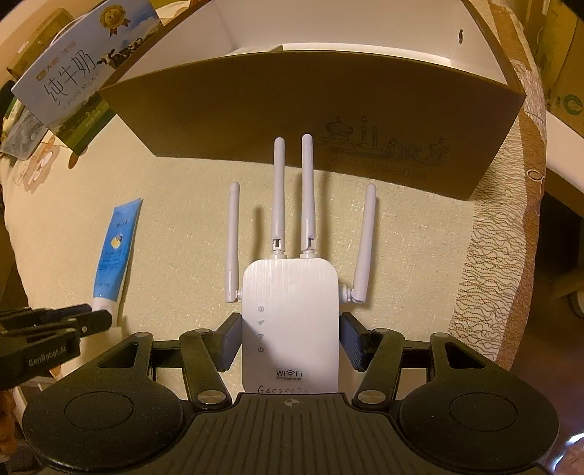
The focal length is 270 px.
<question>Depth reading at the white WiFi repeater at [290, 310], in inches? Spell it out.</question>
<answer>five inches</answer>
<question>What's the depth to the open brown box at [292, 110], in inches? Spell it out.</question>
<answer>seven inches</answer>
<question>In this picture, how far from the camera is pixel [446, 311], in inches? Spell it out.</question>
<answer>seven inches</answer>
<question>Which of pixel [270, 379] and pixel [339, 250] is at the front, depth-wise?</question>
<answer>pixel [270, 379]</answer>
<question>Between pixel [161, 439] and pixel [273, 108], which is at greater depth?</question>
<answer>pixel [273, 108]</answer>
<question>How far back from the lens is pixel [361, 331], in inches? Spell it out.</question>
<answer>four inches</answer>
